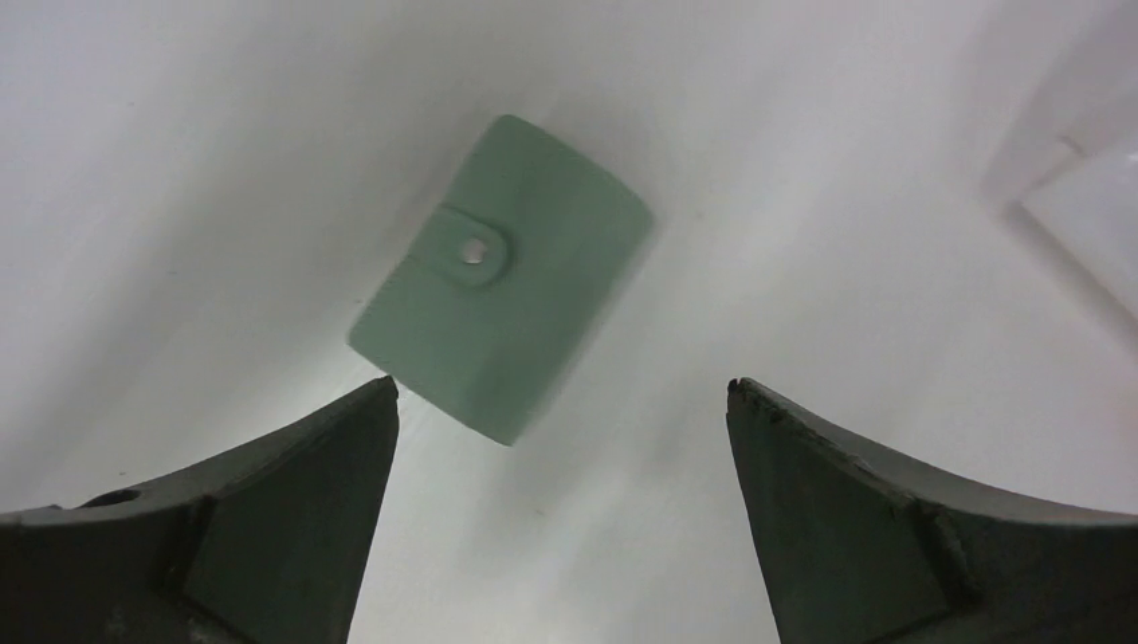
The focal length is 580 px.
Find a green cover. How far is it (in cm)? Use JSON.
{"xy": [475, 318], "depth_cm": 20.4}
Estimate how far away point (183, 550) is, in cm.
6.6
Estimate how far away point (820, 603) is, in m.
0.095
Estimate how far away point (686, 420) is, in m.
0.238
